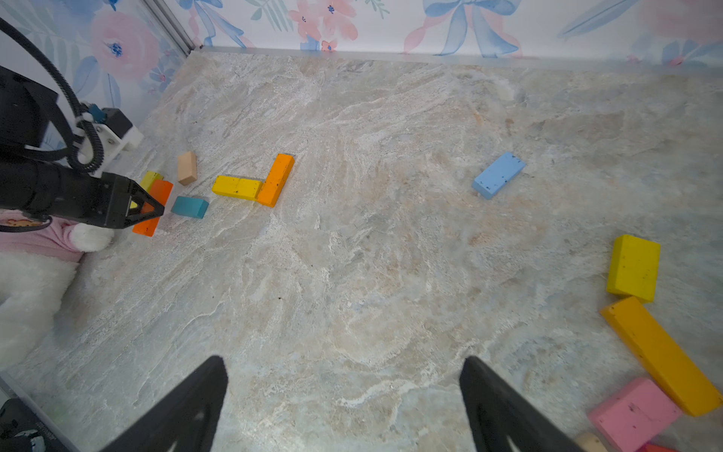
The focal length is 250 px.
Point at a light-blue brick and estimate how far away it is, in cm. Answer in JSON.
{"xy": [499, 174], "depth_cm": 33.5}
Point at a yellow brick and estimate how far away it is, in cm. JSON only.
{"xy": [633, 268], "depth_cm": 26.5}
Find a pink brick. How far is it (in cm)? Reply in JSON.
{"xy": [633, 413], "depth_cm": 22.6}
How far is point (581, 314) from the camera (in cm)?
27.3
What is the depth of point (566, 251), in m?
0.298
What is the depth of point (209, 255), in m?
0.404
